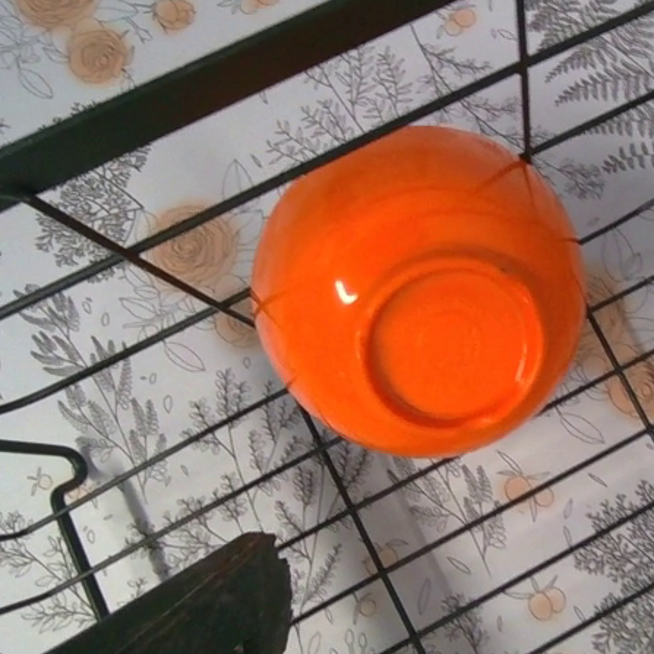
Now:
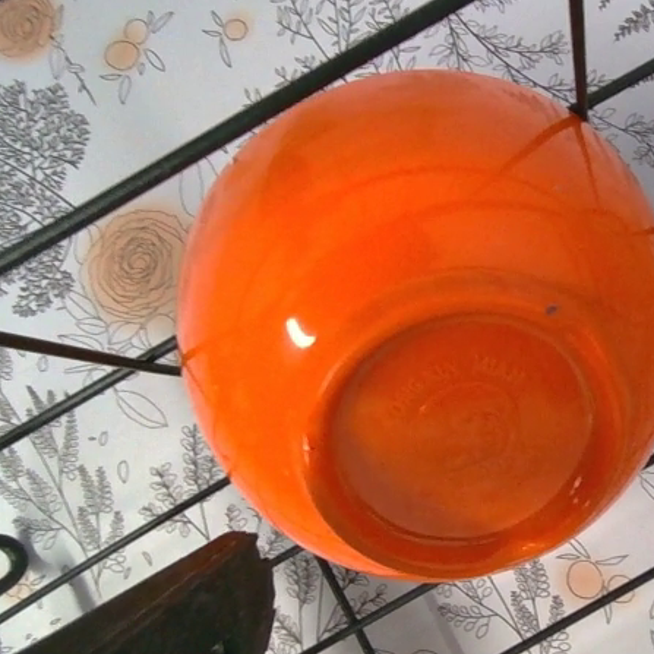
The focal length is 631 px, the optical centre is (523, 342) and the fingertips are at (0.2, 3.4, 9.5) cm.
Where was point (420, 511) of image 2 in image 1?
[420, 392]
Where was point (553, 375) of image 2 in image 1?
[504, 313]
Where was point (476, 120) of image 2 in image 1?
[456, 159]
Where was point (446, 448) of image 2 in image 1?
[438, 353]
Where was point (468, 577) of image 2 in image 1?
[445, 449]
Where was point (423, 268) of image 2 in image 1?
[429, 244]
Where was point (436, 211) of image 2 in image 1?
[433, 214]
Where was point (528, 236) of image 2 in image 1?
[490, 230]
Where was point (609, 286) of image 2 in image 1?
[537, 263]
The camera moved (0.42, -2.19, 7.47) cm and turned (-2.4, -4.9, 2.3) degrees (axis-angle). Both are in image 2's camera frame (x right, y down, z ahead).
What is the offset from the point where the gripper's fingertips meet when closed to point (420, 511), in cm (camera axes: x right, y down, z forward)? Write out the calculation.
Same point in image 1: (420, 392)
Lens distortion: small
With the camera's turn undone = (420, 392) rotated by (2.4, 4.9, -2.3) degrees = (476, 368)
Shift in y = 368 - 511 = -143 px
Pixels from centre = 368 - 342 = 26 px
Depth = (focal length * move down - pixels from centre * move ahead) / shift = (631 * (-2.19) - 26 * 7.47) / (-143) = (-1381.89 - 194.22) / (-143) = -1576.11 / (-143) = 11.0 cm
Right of the camera = (x - centre x) * depth / focal length = (420 - 523) * 11.0 / 631 = -1.8 cm
Down from the camera = (y - centre y) * depth / focal length = (511 - 342) * 11.0 / 631 = 2.9 cm
From the fingertips = (right, down, depth) - fingertips = (-1.8, 2.9, 11.0) - (0.2, 3.4, 9.5) = (-2.0, -0.5, 1.5) cm
Would closing now pinch that exact spot? maybe
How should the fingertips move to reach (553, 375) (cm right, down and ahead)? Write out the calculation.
Same point in image 1: (504, 313)
Lens distortion: small
With the camera's turn undone = (504, 313) rotated by (2.4, 4.9, -2.3) degrees = (556, 286)
Shift in y = 286 - 375 = -89 px
Pixels from centre = 286 - 342 = -56 px
Depth = (focal length * move down - pixels from centre * move ahead) / shift = (631 * (-2.19) - (-56) * 7.47) / (-89) = (-1381.89 - (-418.32)) / (-89) = -963.57 / (-89) = 10.8 cm
Right of the camera = (x - centre x) * depth / focal length = (553 - 523) * 10.8 / 631 = 0.5 cm
Down from the camera = (y - centre y) * depth / focal length = (375 - 342) * 10.8 / 631 = 0.6 cm
From the fingertips = (right, down, depth) - fingertips = (0.5, 0.6, 10.8) - (0.2, 3.4, 9.5) = (0.3, -2.8, 1.3) cm
Would closing now pinch that exact spot? no
